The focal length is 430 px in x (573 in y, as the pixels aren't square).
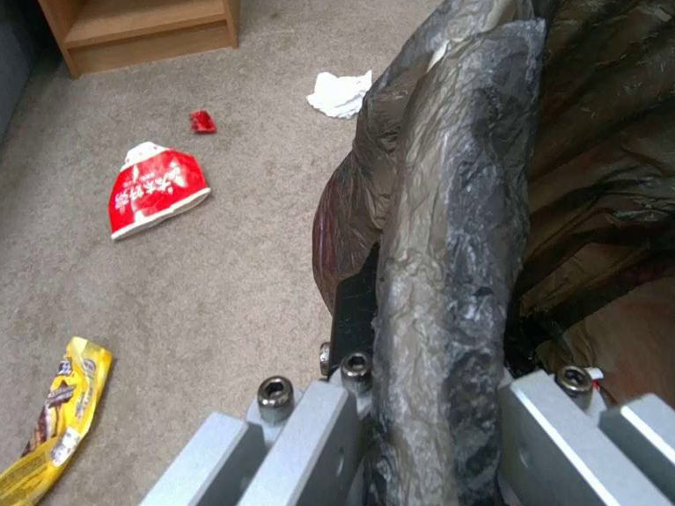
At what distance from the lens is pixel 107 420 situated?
52.9 cm

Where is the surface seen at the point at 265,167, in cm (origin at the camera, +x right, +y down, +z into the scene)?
(-12.7, -11.3, 77.0)

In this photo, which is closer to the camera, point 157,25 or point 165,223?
point 165,223

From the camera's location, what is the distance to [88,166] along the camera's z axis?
0.79 metres

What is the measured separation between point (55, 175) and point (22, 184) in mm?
50

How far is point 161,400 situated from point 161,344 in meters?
0.06

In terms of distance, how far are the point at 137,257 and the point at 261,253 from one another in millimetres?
184

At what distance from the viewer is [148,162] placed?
0.71 meters

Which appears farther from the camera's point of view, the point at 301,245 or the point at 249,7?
the point at 249,7

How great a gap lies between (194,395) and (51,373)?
0.18 meters

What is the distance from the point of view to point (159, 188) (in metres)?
0.70

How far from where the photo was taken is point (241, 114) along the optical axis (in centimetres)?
86.0

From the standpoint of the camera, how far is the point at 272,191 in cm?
73.4

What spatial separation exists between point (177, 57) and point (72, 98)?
21.9cm

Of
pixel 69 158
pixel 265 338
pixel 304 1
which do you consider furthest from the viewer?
pixel 304 1

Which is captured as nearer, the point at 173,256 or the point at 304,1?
the point at 173,256

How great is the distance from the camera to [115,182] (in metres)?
0.71

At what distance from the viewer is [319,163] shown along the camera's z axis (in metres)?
0.77

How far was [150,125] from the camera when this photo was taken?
0.85m

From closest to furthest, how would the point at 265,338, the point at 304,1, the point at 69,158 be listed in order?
1. the point at 265,338
2. the point at 69,158
3. the point at 304,1

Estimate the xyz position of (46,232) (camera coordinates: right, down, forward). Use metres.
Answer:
(-0.453, -0.024, 0.698)

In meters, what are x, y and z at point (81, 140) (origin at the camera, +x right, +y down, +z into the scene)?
(-0.477, -0.158, 0.828)

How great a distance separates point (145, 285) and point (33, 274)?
0.17 m
